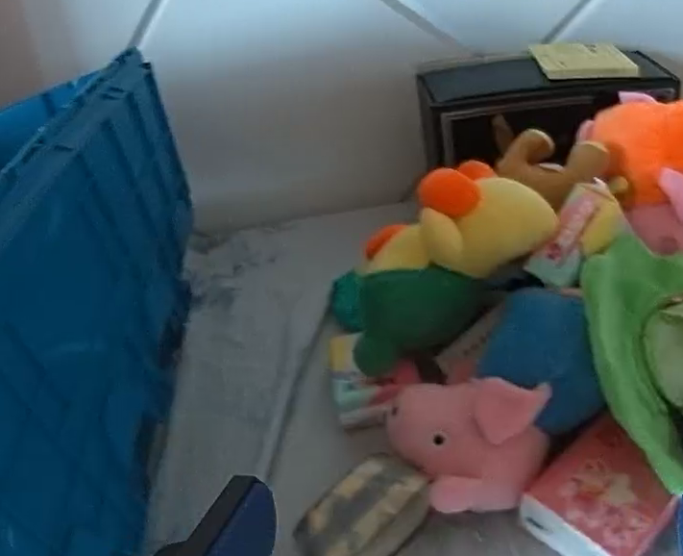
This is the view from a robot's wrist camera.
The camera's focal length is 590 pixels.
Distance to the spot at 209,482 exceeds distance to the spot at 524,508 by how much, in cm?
12

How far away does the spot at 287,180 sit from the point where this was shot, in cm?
80

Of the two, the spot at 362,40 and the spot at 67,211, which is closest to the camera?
spot at 67,211

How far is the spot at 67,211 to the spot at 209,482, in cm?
26

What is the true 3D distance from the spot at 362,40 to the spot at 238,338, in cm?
38

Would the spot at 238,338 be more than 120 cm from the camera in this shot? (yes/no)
No.

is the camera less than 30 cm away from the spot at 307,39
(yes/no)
No.

